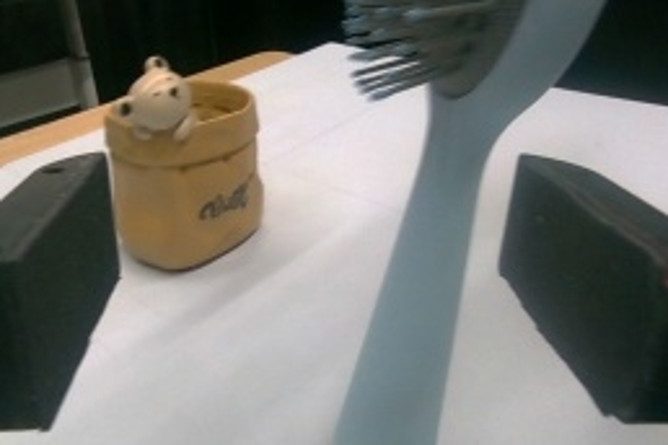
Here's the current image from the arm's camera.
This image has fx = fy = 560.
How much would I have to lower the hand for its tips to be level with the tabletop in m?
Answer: 0.124m
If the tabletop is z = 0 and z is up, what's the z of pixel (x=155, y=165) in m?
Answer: 0.061m
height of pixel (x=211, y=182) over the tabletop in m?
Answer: 0.047m
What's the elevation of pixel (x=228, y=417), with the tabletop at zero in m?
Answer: 0.000m
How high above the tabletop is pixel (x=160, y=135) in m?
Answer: 0.076m
